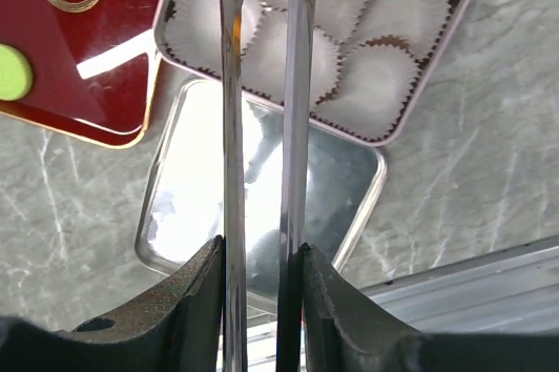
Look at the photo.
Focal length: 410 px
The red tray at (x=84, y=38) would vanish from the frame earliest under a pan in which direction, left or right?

right

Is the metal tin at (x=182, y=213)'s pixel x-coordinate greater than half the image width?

no

